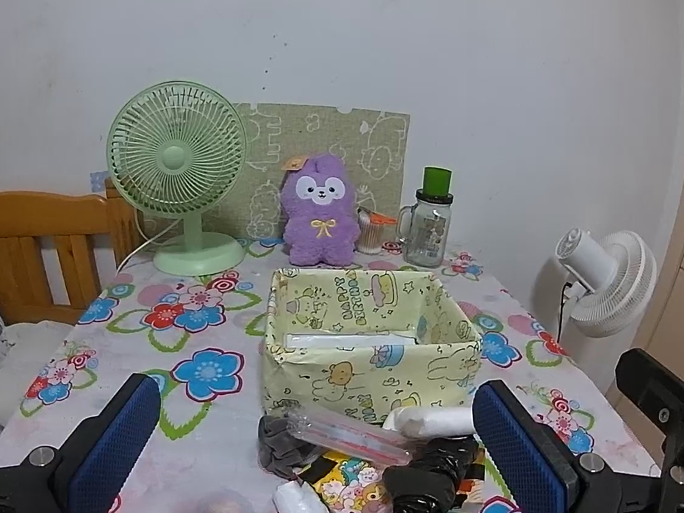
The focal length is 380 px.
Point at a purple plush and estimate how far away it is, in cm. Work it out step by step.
Location: (319, 219)
Endpoints: (286, 214), (355, 208)
Apparent size = √((355 − 286)² + (214 − 208)²) = 69 px
Actual size ≈ 13.0 cm
Distance from the camera = focal length × actual size ÷ apparent size = 380 × 13.0 ÷ 69 = 71.6 cm
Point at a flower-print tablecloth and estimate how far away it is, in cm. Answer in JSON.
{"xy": [202, 374], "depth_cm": 40.2}
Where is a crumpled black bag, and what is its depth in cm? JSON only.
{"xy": [424, 478], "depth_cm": 21.7}
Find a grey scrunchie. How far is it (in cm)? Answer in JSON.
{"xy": [278, 448], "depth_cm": 27.5}
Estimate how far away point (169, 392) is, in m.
0.369
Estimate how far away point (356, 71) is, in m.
0.677
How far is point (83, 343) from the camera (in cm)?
42.4
